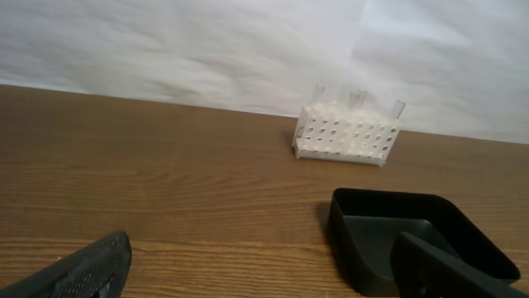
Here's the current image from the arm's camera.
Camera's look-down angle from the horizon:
30°
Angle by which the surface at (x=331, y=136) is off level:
89°
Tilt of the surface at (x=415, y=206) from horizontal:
85°
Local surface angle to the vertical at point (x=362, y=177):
90°
